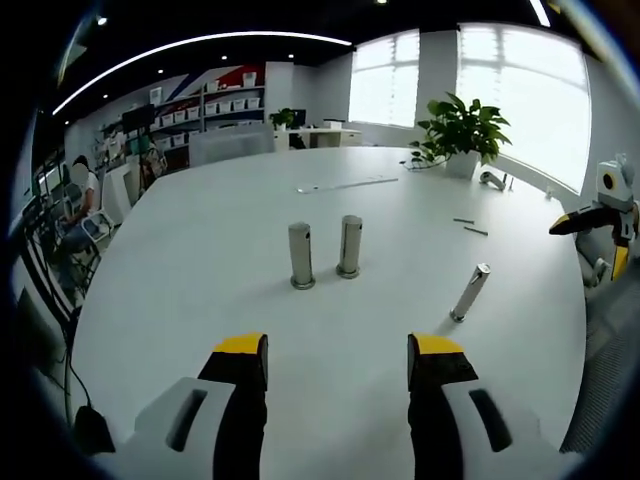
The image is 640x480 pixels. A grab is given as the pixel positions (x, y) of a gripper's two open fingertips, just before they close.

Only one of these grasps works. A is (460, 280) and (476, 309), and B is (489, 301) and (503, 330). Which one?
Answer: A

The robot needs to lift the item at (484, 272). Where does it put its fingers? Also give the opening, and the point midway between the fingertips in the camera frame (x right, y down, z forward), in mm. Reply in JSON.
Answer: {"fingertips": [[462, 281], [476, 308]], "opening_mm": 34, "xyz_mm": [122, 45, 159]}

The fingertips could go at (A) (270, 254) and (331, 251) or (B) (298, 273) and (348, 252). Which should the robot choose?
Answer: A

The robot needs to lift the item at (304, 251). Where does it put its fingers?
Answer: [[287, 249], [316, 261]]

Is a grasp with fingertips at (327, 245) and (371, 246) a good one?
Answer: Yes

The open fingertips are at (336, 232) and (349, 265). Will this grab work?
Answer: Yes

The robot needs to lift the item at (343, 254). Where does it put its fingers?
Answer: [[324, 245], [374, 248]]

